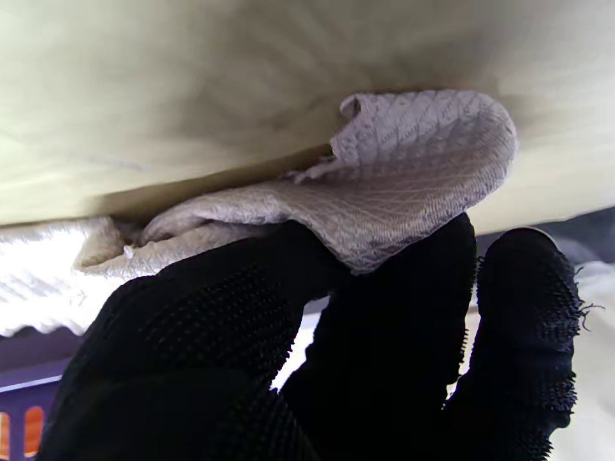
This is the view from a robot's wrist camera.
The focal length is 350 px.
The spot at pixel (179, 174) sits 92 mm from the camera.
Between the spot at pixel (605, 34) and the spot at pixel (179, 174), the distance is 97 mm.
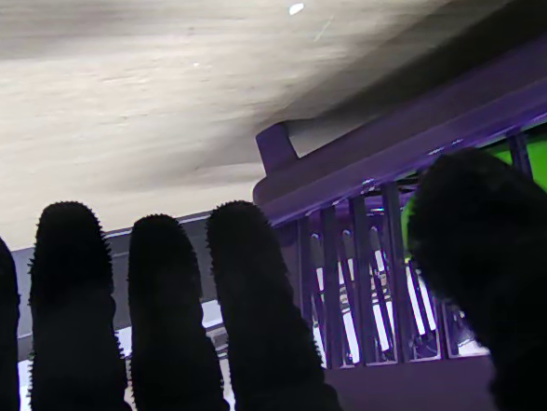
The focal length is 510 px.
The spot at pixel (136, 58) sits 200 mm from the camera.
Between the spot at pixel (419, 52) and the spot at pixel (299, 253), the distance is 129 mm.
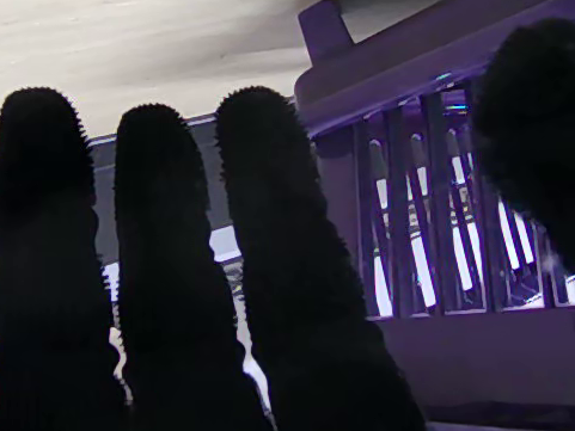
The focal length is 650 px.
The spot at pixel (389, 213) sits 305 mm from the camera.
Between the spot at pixel (244, 54) and the spot at pixel (423, 53), the distance is 146 mm.
